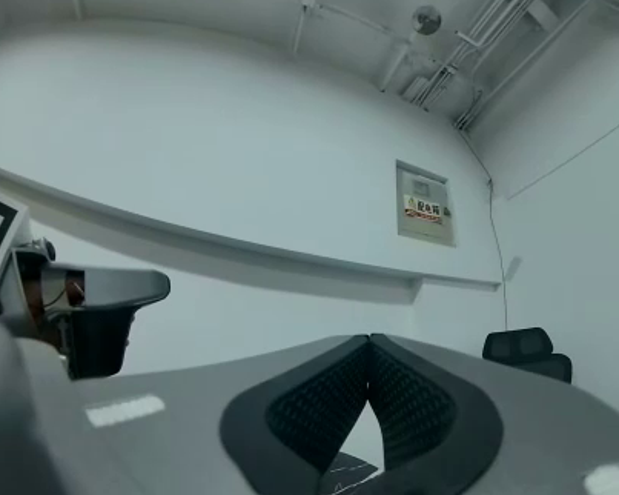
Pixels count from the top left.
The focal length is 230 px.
[INFO] depth of the spot at [168, 172]: 0.999 meters.
[INFO] the spot at [415, 219] z distance from camera: 1.245 meters.
[INFO] the spot at [383, 208] distance from viewpoint: 1.171 meters.
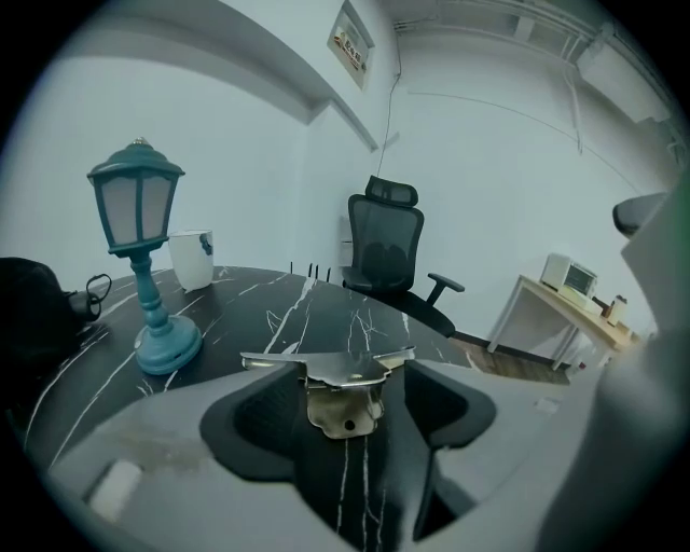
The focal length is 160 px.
[INFO] depth of the spot at [254, 321]: 0.184 meters.
[INFO] the spot at [390, 337] z distance from camera: 0.196 meters.
[INFO] the spot at [325, 165] distance from viewpoint: 0.712 meters.
